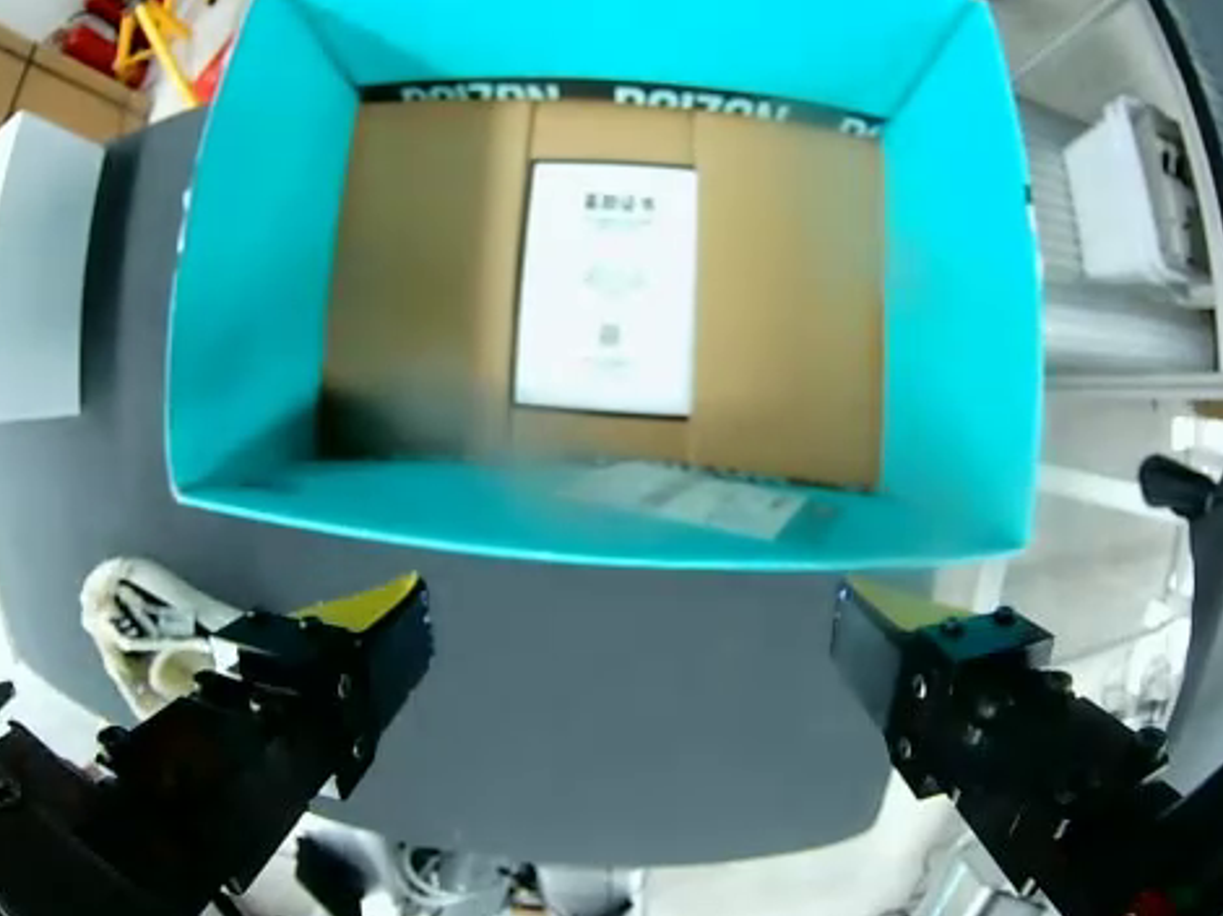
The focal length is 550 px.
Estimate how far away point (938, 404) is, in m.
0.280
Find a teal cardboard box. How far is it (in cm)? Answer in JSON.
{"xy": [342, 32], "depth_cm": 25.5}
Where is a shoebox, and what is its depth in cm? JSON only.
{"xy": [441, 310], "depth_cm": 34.2}
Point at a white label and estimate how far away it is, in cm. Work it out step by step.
Pixel: (610, 279)
Edge pixels: (520, 282), (694, 292)
Apparent size = √((694 - 520)² + (292 - 282)²) = 174 px
Real size ≈ 11.1 cm
Distance from the camera = focal length · real size / apparent size = 550 · 11.1 / 174 = 35.1 cm
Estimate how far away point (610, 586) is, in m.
0.349
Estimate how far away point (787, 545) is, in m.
0.210
